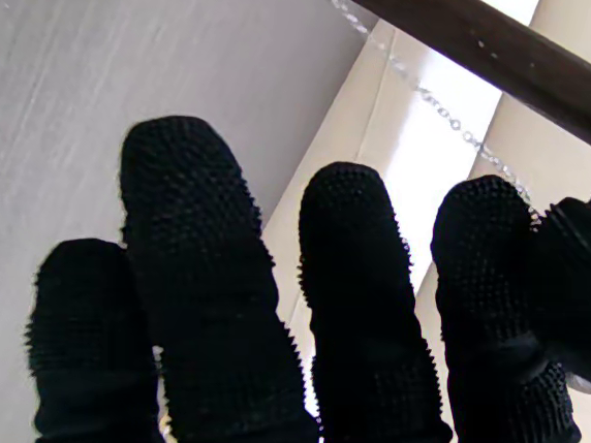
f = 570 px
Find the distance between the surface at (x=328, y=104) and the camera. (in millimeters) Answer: roughly 380 millimeters
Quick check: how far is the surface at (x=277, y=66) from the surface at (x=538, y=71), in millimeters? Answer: roughly 193 millimeters
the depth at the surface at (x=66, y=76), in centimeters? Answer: roughly 20.7 centimeters
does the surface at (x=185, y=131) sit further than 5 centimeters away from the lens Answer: yes
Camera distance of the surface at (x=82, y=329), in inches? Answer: roughly 3.7 inches
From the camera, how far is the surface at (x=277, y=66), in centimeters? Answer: roughly 30.8 centimeters
